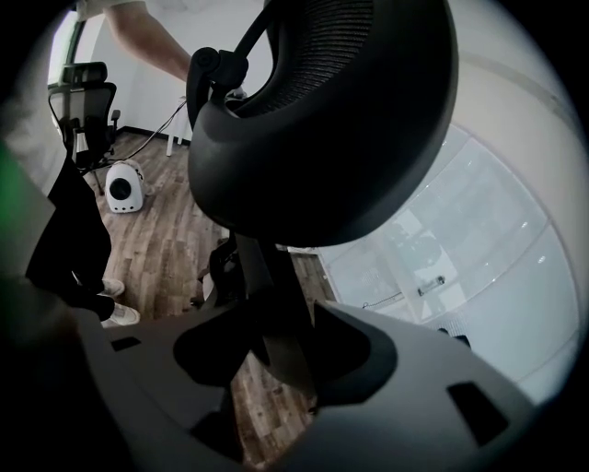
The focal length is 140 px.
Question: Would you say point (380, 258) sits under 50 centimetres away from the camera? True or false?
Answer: False.

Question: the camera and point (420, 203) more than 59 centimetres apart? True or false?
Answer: True.

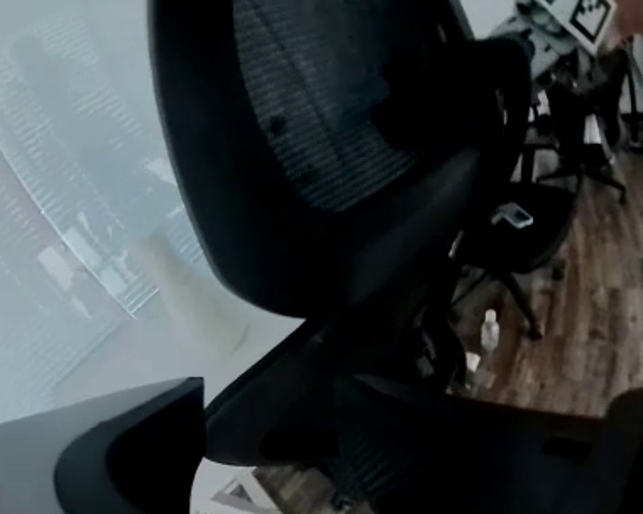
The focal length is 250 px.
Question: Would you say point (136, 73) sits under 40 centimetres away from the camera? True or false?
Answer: False.

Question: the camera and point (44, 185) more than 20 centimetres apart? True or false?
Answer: True.

